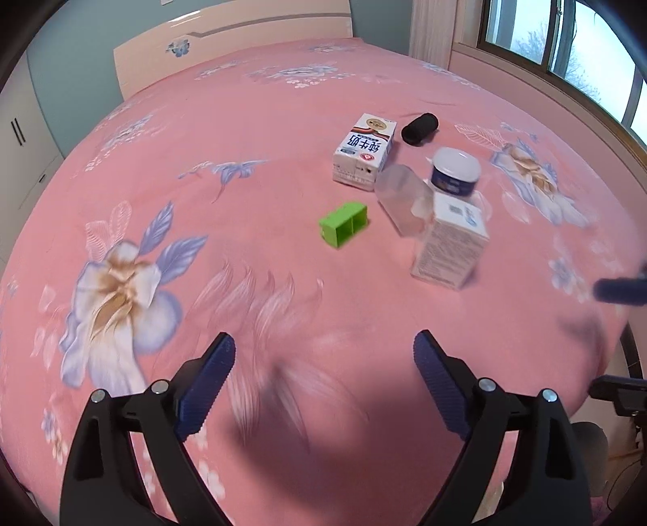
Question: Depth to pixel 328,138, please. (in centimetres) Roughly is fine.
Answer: It's about 31 cm away.

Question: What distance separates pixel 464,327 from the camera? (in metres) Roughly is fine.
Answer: 0.16 m, roughly.

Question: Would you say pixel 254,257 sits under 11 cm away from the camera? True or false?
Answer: false

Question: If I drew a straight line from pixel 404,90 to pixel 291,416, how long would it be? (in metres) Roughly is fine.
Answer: That's roughly 0.66 m.

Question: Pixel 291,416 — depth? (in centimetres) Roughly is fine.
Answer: Pixel 291,416 sits about 13 cm away.

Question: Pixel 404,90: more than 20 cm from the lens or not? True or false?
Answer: true

